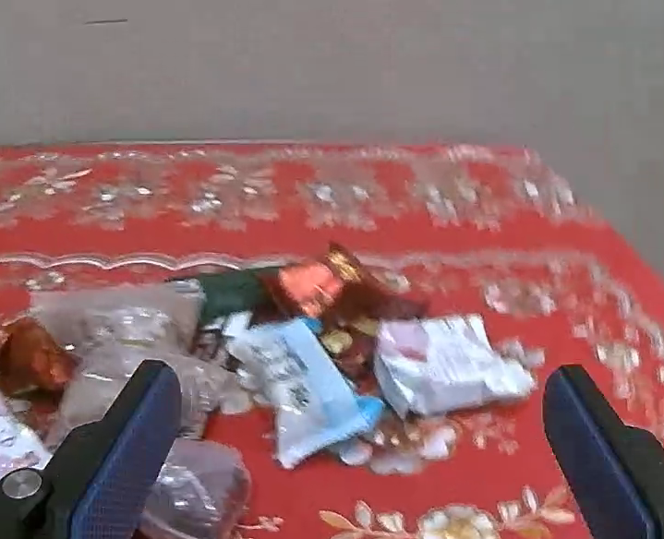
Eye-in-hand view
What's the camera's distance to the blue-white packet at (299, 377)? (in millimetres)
246 millimetres.

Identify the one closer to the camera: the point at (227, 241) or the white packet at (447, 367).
The white packet at (447, 367).

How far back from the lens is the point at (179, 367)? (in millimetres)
232 millimetres.

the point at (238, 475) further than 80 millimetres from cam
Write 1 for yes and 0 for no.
1

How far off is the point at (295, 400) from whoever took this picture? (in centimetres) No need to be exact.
23 centimetres.

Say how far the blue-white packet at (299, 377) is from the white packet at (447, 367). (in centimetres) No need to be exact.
7 centimetres.

